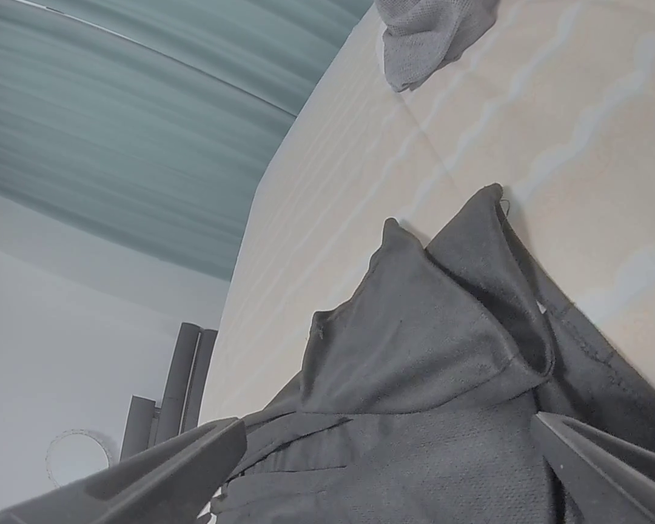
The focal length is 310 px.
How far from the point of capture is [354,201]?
1.150 feet

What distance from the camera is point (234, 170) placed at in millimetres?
1965

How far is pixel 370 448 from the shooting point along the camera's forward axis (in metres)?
0.18

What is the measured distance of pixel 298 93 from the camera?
1.54 m

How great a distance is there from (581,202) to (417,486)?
162 millimetres

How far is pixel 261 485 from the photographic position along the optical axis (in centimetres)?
30.5

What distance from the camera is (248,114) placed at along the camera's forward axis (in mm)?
1658

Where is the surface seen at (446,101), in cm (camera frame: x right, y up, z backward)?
(10.1, 14.3, -24.7)

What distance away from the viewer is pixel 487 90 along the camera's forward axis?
0.20 meters

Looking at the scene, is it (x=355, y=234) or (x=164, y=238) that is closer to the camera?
(x=355, y=234)

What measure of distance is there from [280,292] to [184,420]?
6.477ft

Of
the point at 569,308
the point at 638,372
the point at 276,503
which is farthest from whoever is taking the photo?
the point at 276,503

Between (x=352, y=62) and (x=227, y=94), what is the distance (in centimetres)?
115.3

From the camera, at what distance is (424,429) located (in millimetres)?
149

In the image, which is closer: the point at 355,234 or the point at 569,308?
the point at 569,308

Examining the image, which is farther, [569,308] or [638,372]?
[569,308]

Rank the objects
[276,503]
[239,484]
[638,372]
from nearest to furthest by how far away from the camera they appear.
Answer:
[638,372] < [276,503] < [239,484]

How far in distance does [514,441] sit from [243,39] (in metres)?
1.77

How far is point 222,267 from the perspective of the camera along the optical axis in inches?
109.47

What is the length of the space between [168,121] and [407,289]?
200.6cm

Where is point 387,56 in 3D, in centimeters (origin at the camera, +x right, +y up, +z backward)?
(6.5, 24.8, -33.6)

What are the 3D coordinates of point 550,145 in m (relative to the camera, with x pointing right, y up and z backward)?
(0.119, 0.065, -0.139)

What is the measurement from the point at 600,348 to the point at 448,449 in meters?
0.08
